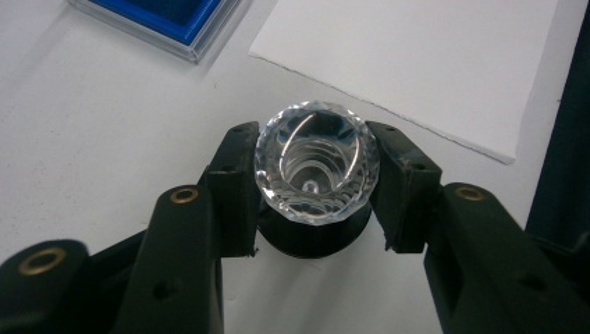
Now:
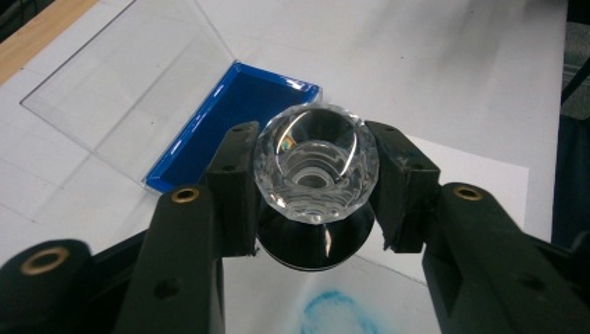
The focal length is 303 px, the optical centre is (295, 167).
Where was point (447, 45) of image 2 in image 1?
out of view
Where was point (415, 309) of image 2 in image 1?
hidden
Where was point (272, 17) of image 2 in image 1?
out of view
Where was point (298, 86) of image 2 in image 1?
out of view
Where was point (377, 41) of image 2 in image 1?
out of view
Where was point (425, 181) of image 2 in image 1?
on the gripper
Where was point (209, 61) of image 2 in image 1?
out of view
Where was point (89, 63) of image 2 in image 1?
out of view
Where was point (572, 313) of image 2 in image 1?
on the gripper
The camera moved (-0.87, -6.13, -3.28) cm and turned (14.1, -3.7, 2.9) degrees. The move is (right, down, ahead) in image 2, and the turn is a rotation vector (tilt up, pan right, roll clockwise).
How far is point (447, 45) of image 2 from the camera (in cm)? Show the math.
In image 1: out of view, so can't triangulate
Depth by eye ≈ 28.3 cm
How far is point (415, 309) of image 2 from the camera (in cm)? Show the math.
In image 1: hidden, so can't triangulate
Depth by eye ≈ 18.2 cm
